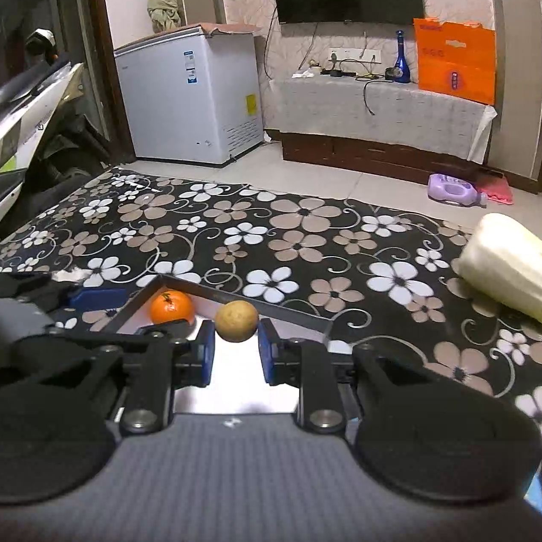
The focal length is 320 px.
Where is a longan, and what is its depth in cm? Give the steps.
Location: (236, 321)
Endpoints: (236, 300), (236, 342)
Apparent size = 342 - 300 = 42 px
Actual size ≈ 1.8 cm
Depth = focal length × actual size / apparent size = 320 × 1.8 / 42 = 13.7 cm
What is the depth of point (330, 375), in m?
0.075
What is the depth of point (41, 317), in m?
0.150
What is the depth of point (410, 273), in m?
0.323
